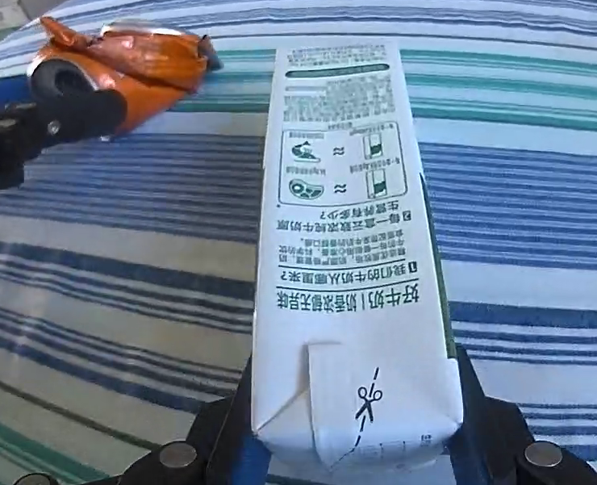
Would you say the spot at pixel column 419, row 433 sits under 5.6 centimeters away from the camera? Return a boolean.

false

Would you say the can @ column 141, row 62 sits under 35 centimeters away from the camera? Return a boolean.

true

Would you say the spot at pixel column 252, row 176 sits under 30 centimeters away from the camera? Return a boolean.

true

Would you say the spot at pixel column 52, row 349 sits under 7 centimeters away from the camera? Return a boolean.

false

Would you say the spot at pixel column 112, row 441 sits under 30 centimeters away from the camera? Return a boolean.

true

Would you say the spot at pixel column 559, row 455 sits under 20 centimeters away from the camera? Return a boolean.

true

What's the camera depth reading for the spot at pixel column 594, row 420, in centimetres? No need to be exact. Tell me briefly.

Approximately 12 centimeters.

